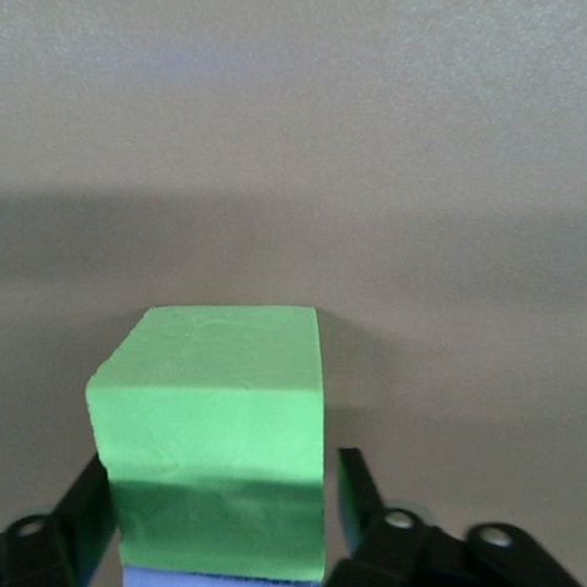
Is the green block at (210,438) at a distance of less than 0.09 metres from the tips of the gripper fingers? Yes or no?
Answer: Yes.
